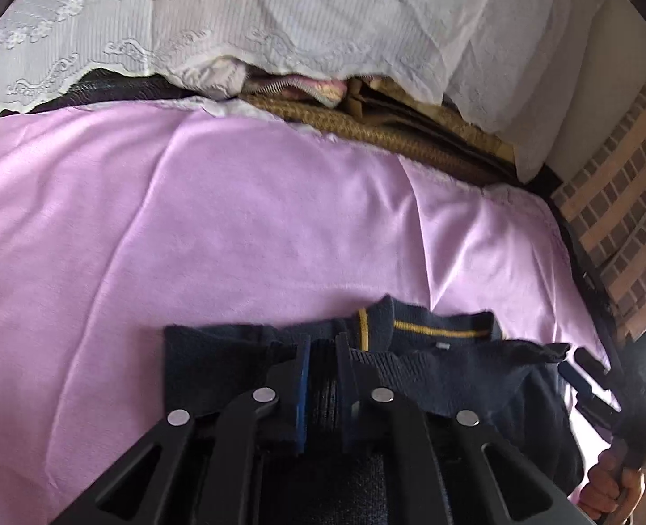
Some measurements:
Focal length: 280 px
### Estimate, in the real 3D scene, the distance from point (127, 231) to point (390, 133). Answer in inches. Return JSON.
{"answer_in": 16.1}

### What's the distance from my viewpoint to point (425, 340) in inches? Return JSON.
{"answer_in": 7.5}

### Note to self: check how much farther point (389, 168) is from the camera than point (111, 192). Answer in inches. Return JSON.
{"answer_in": 4.7}

